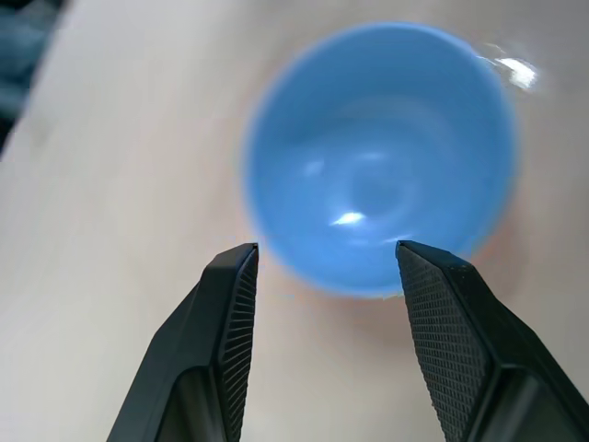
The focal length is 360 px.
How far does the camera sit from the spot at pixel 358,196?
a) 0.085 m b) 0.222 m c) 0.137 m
b
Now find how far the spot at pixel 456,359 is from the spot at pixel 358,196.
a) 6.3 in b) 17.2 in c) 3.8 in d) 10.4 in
a
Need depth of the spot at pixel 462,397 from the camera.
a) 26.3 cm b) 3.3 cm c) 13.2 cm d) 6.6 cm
d
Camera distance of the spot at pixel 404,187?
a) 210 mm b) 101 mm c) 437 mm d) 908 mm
a
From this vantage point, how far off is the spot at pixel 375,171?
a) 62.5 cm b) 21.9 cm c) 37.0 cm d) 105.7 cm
b
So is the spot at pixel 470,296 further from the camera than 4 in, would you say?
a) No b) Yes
a
